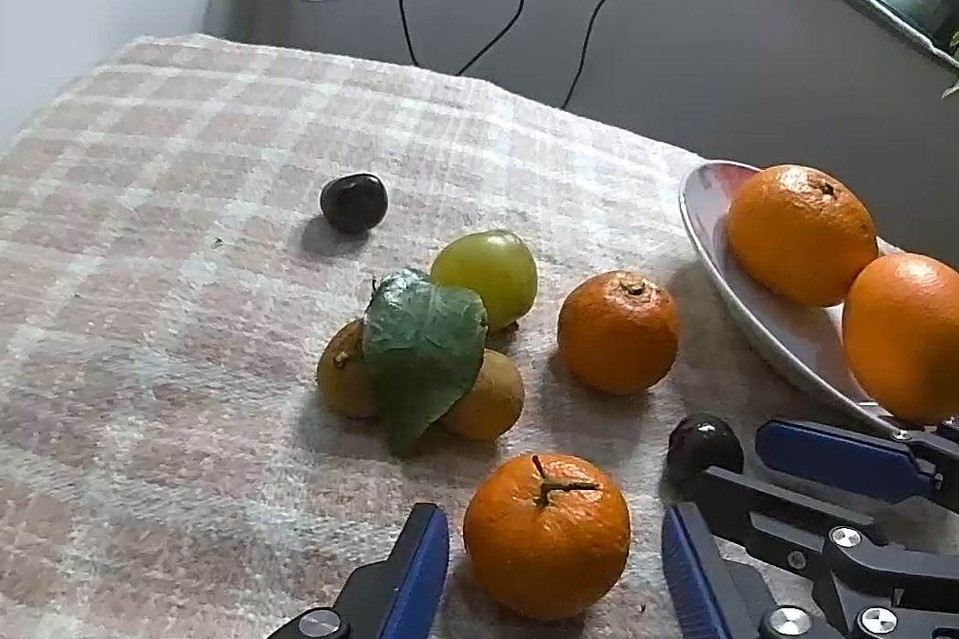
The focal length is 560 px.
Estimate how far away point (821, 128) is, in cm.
61.2
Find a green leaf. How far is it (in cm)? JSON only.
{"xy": [424, 333], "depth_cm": 13.6}
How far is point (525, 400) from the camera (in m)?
0.167
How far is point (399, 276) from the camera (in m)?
0.145
